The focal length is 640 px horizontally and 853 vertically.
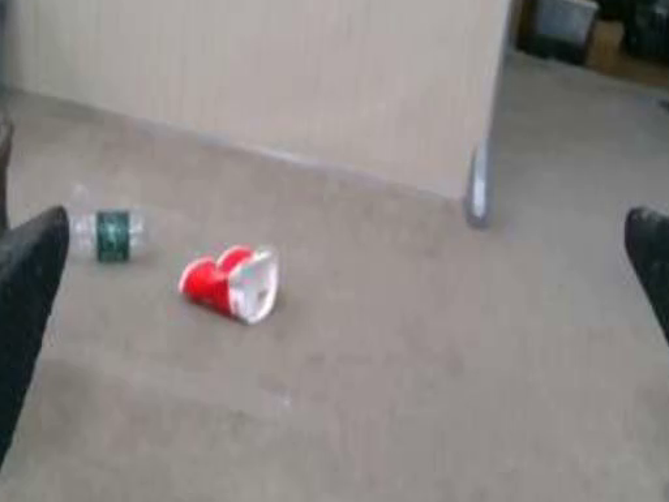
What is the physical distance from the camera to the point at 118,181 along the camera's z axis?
128.7 cm

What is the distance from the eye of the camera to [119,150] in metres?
1.43

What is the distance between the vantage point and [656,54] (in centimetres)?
543.5

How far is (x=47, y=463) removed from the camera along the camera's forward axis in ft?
2.12

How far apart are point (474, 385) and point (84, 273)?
0.60 meters

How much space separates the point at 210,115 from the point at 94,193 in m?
0.49

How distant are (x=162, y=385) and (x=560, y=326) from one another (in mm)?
700

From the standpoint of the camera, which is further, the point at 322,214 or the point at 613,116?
the point at 613,116

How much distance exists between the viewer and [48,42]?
5.323ft

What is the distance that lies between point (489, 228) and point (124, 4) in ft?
3.25

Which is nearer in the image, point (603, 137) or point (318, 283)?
point (318, 283)

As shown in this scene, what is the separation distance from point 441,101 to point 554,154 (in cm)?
77.7

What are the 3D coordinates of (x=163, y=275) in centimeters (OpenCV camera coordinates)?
(-27.7, 3.0, 101.9)

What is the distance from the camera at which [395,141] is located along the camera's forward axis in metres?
1.63

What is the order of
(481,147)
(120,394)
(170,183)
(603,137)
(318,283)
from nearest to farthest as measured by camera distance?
(120,394)
(318,283)
(170,183)
(481,147)
(603,137)

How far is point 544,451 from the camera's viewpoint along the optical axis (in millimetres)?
839

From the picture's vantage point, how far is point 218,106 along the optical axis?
5.380 feet

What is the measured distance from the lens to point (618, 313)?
48.48 inches

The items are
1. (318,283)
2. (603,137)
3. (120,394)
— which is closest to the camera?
(120,394)

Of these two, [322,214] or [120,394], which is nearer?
[120,394]

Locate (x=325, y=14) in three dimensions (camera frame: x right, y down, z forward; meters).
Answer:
(-0.024, -0.432, 1.542)

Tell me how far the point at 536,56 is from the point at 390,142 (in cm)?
296.8

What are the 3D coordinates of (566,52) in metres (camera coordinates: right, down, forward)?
(1.512, -0.975, 4.233)
